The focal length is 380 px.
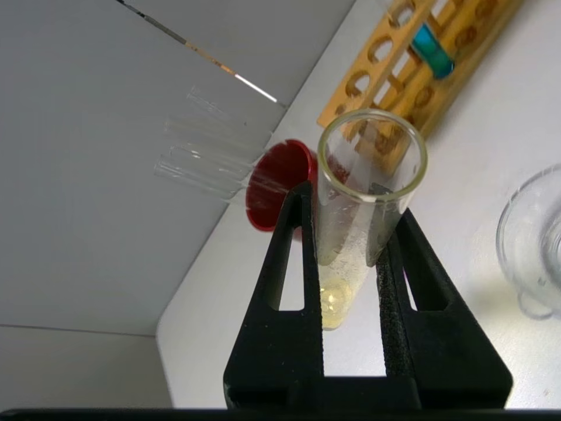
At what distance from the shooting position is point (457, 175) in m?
0.293

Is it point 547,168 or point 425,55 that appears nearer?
point 547,168

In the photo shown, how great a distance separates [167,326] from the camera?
0.577 m

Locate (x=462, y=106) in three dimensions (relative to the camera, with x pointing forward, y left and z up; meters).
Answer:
(0.308, -0.155, 0.089)

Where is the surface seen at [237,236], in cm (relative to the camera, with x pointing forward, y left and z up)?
(50.7, 5.6, -3.4)

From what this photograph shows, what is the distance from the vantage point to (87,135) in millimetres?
421

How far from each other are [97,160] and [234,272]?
0.678ft

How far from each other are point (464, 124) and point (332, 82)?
19.4cm

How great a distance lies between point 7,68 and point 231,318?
1.115 feet

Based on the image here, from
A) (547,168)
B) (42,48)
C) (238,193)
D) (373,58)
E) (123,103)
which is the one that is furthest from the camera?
(238,193)

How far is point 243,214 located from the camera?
513 mm

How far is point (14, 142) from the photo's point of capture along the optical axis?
39.7 cm

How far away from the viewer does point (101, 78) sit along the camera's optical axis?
1.304 feet

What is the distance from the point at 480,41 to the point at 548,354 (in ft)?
0.800

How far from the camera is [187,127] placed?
0.463 m

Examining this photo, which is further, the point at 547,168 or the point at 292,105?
the point at 292,105

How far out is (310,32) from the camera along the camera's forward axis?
464mm

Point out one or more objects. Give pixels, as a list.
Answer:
- tube [342,256]
